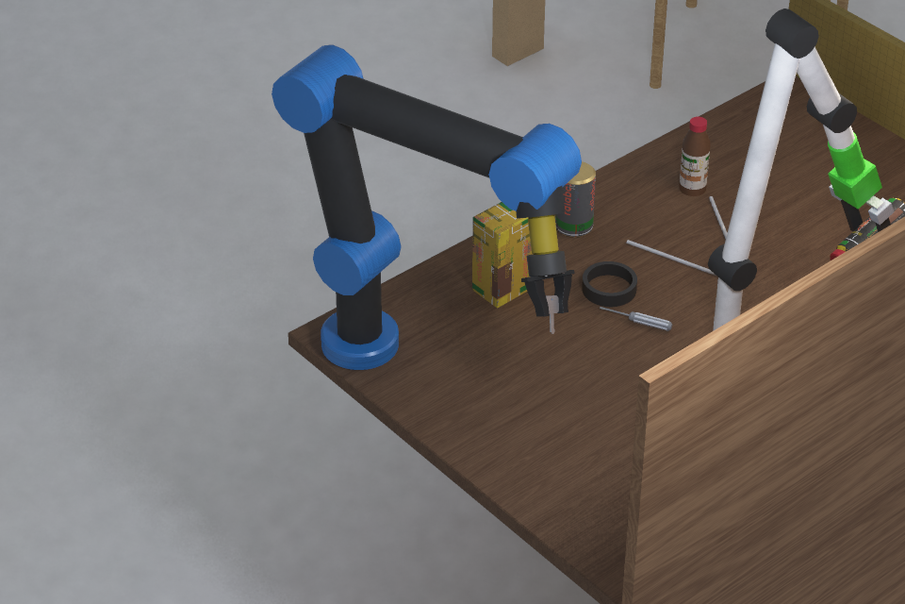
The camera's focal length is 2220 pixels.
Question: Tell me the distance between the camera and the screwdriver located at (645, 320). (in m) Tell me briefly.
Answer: Somewhere near 3.67 m.

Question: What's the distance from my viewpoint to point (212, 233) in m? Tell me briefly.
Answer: Roughly 4.96 m from the viewpoint.

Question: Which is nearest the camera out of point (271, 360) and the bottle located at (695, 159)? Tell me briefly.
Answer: The bottle located at (695, 159) is closest.

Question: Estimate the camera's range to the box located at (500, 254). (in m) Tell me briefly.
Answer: Roughly 3.64 m from the viewpoint.

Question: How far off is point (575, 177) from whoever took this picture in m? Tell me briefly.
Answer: It's about 3.79 m away.

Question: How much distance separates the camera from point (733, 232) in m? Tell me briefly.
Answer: Roughly 3.44 m from the viewpoint.

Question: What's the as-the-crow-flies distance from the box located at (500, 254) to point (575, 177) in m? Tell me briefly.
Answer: About 0.24 m apart.

